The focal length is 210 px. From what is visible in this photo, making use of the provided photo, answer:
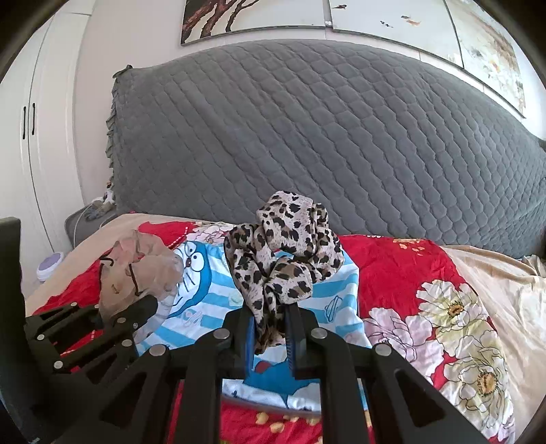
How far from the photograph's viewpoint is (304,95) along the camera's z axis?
0.37 metres

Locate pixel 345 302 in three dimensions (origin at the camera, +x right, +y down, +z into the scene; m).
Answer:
(0.081, 0.070, 0.213)

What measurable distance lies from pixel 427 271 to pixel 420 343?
0.477ft

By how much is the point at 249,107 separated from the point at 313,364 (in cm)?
47.6

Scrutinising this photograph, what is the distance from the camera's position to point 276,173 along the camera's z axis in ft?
1.48

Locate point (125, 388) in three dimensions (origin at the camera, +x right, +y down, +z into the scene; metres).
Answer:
(-0.043, 0.045, 0.039)

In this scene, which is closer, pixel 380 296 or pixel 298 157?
pixel 380 296

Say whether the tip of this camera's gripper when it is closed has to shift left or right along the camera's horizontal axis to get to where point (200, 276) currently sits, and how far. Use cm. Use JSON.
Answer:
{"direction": "left", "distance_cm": 10.7}

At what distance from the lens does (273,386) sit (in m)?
0.16

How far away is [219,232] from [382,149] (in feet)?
1.32

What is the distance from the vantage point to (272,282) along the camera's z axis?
92 mm

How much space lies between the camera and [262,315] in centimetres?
9.1

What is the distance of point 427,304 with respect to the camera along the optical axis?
8.72 inches

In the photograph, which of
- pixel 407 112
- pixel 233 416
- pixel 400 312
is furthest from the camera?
pixel 407 112

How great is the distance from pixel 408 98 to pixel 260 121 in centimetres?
35.7

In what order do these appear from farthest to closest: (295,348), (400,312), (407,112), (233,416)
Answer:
(407,112) → (400,312) → (233,416) → (295,348)

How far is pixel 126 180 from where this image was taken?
1.787 feet

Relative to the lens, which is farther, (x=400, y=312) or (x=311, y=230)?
(x=400, y=312)

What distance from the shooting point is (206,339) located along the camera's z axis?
70 millimetres

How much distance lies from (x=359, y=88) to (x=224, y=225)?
43.3 centimetres

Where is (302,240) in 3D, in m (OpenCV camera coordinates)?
(0.016, 0.001, 0.101)

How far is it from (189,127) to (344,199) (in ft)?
1.38

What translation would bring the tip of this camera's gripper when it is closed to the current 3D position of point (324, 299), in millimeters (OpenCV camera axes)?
(69, 43, 129)

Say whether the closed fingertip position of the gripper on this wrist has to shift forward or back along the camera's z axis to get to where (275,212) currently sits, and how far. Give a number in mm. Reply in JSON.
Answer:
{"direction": "back", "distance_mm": 25}

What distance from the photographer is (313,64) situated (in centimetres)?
33.7

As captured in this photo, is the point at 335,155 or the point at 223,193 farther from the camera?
the point at 223,193

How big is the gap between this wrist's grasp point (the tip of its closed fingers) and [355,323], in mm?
107
